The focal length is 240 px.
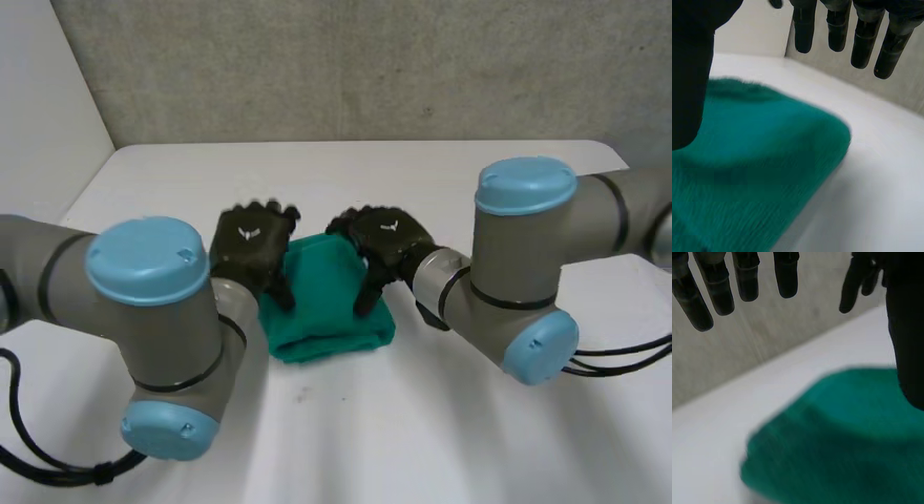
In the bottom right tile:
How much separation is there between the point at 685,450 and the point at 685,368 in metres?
0.285

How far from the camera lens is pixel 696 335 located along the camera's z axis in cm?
60.7

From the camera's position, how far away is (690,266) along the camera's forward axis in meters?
0.571

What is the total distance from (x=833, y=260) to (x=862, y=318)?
0.195 m

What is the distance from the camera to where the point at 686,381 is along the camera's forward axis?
0.620 metres

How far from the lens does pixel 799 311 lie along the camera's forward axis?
0.702 metres

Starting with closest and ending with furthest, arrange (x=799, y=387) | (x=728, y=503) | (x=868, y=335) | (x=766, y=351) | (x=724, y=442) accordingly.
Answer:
(x=728, y=503)
(x=724, y=442)
(x=799, y=387)
(x=868, y=335)
(x=766, y=351)

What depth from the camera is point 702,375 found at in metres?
0.633

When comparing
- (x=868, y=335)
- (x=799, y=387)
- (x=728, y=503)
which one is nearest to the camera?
(x=728, y=503)

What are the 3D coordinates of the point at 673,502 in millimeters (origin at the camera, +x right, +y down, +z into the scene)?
(-151, 151, 282)

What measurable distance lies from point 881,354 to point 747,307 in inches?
15.28

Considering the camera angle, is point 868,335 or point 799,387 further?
point 868,335

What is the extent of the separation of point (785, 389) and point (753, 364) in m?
0.255

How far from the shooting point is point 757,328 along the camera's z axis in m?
0.664

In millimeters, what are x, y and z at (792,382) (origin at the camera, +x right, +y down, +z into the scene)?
(-11, 9, 476)

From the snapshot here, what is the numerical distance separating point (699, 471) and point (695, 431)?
142mm

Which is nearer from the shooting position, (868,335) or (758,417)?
(758,417)

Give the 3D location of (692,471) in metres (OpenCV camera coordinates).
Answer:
(-0.147, 0.131, 0.326)

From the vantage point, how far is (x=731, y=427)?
40.4cm

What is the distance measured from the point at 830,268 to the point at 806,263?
0.080 meters

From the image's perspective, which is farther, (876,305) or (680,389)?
(876,305)

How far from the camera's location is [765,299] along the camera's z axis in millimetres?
656

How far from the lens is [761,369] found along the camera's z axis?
0.651m
